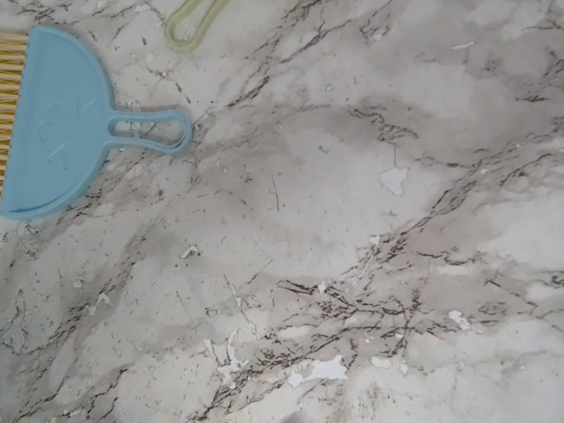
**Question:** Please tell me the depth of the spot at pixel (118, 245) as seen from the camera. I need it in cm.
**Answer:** Approx. 25.9 cm.

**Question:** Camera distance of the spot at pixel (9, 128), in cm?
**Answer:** Approx. 27.7 cm.

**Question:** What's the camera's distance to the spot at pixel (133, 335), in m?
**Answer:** Approx. 0.247 m.

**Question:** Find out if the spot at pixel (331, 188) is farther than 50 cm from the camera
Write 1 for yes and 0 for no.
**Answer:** 0

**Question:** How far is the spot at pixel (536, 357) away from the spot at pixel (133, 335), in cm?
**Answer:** Approx. 22.6 cm.

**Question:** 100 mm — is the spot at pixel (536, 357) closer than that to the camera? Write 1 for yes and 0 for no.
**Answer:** 0

